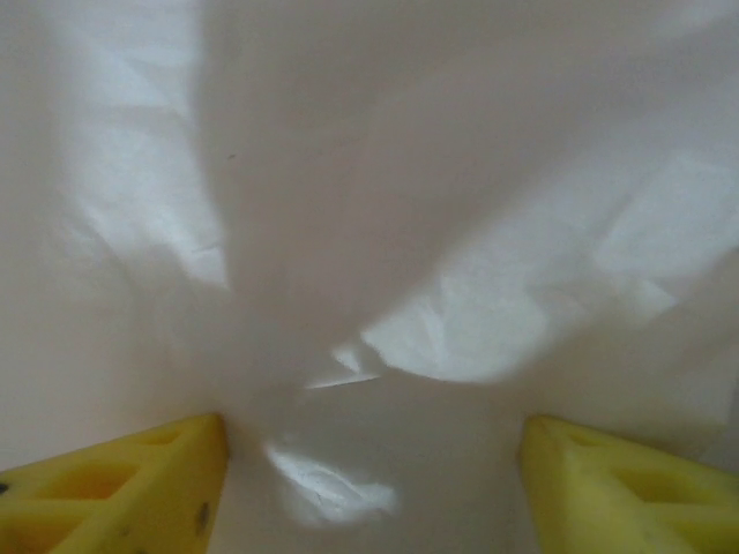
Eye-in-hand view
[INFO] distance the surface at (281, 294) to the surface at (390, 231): 2 centimeters
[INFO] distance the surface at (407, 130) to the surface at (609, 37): 3 centimeters
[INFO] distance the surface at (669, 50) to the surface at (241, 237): 7 centimeters
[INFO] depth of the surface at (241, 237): 8 centimeters
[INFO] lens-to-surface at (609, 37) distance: 6 centimeters
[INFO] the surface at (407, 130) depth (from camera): 7 centimeters
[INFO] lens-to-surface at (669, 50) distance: 6 centimeters
